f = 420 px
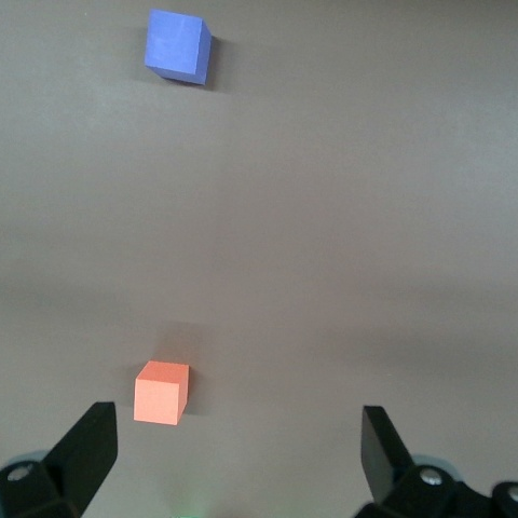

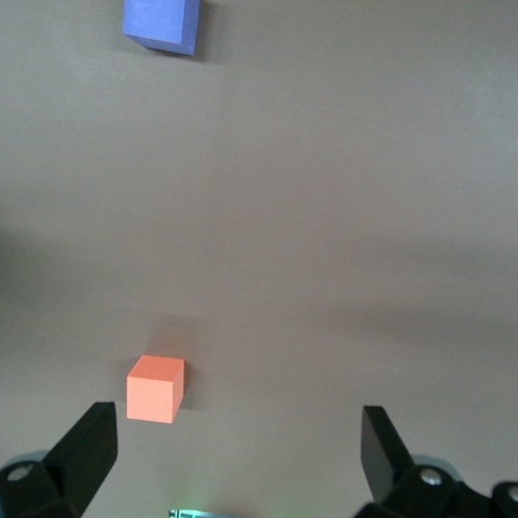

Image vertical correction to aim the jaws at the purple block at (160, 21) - up
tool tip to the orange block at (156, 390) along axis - 14.0 inches
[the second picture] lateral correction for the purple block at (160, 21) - left
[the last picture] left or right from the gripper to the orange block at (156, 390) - left
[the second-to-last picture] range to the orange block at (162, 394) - 22.2 inches
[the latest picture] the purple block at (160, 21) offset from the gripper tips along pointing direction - 11.1 inches
